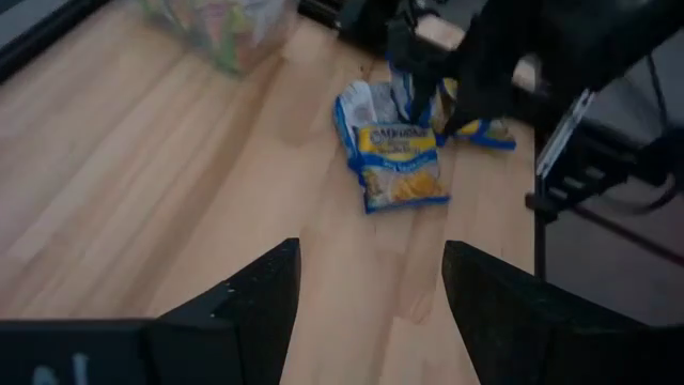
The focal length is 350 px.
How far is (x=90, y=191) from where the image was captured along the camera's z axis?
374 mm

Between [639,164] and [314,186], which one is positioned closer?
[314,186]

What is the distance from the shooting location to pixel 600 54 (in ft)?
0.92

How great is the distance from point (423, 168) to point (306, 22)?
1.126 feet

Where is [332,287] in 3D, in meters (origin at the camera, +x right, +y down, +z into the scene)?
(-0.014, 0.108, 0.411)

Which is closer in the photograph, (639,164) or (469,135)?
(469,135)

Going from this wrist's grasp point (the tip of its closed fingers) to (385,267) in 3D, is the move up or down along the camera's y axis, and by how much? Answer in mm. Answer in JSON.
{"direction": "down", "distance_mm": 72}

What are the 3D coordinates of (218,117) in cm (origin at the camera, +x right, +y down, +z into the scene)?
(-17.0, -10.7, 46.6)

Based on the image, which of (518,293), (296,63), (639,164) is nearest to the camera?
(518,293)

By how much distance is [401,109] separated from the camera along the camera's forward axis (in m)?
0.51

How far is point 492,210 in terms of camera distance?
0.54 m

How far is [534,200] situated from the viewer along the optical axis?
56.7cm

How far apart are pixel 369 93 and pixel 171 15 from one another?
299mm

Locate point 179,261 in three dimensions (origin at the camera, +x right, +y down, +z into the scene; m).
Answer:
(-0.178, 0.070, 0.372)

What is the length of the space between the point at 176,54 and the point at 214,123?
13.0 centimetres

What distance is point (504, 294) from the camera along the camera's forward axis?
2.81 inches

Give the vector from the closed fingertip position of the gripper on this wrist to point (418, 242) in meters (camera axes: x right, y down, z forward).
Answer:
(0.091, 0.044, 0.364)

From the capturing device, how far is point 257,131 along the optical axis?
0.47m

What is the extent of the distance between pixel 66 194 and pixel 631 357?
464 mm

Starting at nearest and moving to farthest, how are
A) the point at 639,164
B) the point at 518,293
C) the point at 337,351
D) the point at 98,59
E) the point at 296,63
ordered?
the point at 518,293 < the point at 337,351 < the point at 98,59 < the point at 296,63 < the point at 639,164

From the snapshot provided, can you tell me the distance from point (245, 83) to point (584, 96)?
0.55 m

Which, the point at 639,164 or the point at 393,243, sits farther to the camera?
the point at 639,164

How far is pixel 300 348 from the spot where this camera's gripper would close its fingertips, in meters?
0.30

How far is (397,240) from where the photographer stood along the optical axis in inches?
18.34

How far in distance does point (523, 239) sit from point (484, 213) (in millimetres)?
72

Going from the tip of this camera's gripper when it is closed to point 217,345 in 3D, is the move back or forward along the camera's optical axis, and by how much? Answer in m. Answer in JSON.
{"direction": "back", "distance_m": 0.058}

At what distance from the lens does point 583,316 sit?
6.0 centimetres
